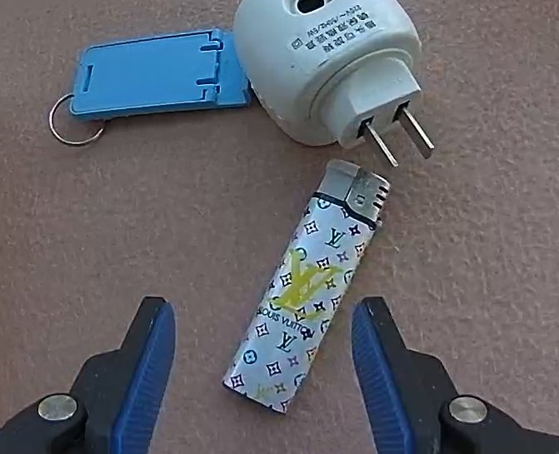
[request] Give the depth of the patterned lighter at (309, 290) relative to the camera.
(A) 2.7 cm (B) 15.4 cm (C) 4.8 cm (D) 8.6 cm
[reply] B
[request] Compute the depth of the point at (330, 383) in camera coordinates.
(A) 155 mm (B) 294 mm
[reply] A
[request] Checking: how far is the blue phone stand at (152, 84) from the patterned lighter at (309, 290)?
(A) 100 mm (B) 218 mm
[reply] A
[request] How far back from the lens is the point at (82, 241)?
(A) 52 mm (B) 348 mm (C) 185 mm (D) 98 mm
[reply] C
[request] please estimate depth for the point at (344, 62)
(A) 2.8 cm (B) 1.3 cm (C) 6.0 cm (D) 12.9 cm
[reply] D
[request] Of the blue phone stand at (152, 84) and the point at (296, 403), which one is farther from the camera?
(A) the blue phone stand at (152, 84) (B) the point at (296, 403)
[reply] A
